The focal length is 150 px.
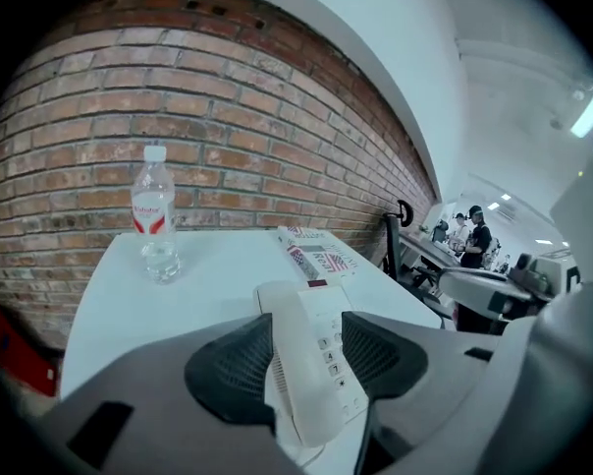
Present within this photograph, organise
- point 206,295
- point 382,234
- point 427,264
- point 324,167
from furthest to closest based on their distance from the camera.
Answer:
point 427,264
point 382,234
point 324,167
point 206,295

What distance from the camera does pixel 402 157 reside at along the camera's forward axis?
2.642ft

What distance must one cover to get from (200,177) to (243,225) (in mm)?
205

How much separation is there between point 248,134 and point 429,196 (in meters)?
2.388

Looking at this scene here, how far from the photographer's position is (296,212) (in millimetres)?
593

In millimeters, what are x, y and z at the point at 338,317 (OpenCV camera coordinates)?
(65, 126, 211)

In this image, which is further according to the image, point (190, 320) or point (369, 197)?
point (369, 197)

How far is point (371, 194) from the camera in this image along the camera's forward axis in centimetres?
80.8

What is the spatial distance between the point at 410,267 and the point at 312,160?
2969 mm

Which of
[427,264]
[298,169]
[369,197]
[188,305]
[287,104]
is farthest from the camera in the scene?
[427,264]

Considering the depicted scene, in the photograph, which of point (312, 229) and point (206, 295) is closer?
point (206, 295)

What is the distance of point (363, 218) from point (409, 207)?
0.964 feet

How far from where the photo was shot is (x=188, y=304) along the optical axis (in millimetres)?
214

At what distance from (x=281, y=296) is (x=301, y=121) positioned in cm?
50.7

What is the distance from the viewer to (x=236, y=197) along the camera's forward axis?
17.25 inches

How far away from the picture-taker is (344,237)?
873 millimetres

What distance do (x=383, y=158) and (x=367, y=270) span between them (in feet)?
2.139

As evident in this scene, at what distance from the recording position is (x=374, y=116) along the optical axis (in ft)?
1.740

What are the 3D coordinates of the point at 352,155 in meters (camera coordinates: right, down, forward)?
(0.248, -0.367, 0.591)

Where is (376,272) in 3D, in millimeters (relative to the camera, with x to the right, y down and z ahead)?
(291, 128, 489)

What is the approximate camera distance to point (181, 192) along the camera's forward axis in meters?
0.344

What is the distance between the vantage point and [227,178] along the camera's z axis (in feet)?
1.302

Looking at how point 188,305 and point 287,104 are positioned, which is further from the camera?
point 287,104
